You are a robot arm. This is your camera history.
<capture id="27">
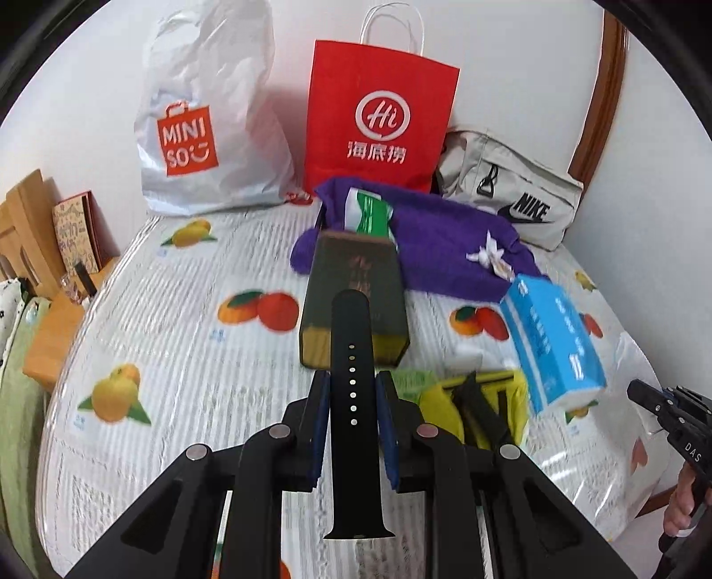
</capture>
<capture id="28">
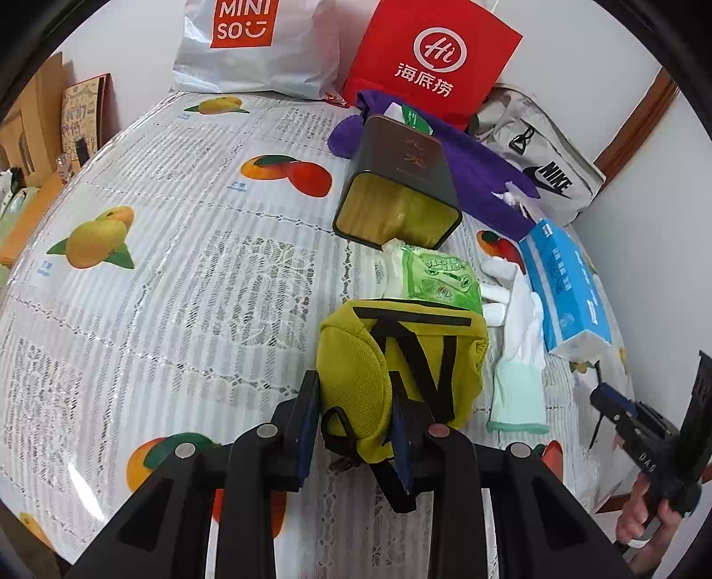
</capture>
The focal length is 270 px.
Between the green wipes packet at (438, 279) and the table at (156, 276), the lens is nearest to the table.
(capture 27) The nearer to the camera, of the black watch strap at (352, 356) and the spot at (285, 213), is the black watch strap at (352, 356).
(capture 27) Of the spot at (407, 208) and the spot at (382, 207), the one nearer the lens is the spot at (382, 207).
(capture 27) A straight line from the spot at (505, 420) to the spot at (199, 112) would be 448 mm long.
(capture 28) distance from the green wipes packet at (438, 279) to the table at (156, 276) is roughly 183 mm
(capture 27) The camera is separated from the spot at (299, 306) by 272 mm.
